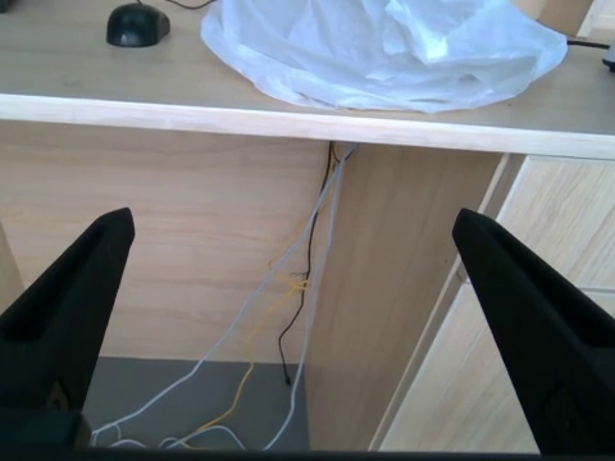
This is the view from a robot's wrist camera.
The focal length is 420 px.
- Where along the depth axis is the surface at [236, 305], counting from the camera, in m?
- Roughly 1.066 m.
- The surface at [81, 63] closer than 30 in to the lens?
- Yes.
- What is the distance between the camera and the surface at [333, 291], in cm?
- Roughly 88.8 cm.
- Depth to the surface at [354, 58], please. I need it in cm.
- Roughly 27.4 cm.
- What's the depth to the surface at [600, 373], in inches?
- Roughly 3.1 in.
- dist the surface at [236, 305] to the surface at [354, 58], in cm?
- Roughly 87.7 cm.
